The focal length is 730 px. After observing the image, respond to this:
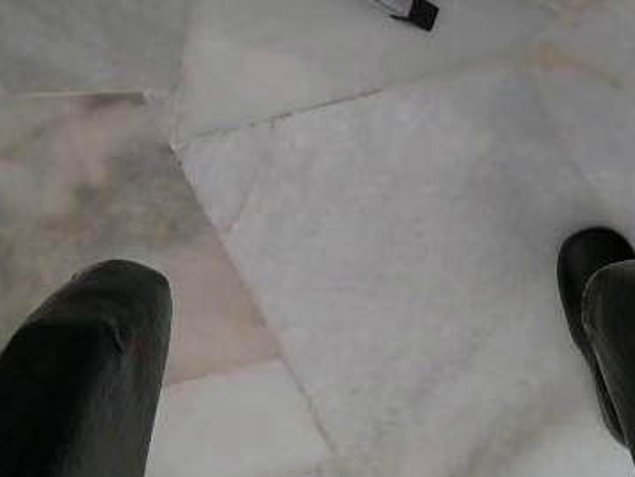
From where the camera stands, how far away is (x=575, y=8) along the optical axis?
0.603 m

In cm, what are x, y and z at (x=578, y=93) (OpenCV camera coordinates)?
(22.0, -12.2, 60.9)

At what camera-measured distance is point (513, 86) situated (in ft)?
2.034

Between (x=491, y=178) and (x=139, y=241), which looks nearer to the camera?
(x=491, y=178)

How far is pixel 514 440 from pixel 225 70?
42.9 cm

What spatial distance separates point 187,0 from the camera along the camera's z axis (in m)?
0.681

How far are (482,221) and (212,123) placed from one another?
0.266 metres

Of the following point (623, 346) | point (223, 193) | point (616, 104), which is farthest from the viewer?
point (223, 193)

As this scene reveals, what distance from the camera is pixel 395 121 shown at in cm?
64.6

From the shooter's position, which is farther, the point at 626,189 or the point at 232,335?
the point at 232,335

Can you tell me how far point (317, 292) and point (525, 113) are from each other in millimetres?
245

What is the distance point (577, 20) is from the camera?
1.981ft

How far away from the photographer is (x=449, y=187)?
64.1 centimetres

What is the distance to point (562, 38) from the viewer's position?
1.993 ft

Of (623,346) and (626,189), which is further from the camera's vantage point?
(626,189)

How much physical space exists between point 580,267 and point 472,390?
146 millimetres

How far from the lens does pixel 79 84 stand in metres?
0.720

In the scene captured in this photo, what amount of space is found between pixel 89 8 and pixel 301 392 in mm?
423

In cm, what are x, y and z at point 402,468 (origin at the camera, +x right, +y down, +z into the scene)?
(8.0, 21.5, 67.5)

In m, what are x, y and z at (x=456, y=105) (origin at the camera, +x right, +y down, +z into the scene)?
(0.121, -0.115, 0.633)

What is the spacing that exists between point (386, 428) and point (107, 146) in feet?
1.254

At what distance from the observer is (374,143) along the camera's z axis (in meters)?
0.653

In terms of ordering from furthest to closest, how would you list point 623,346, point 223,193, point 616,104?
1. point 223,193
2. point 616,104
3. point 623,346
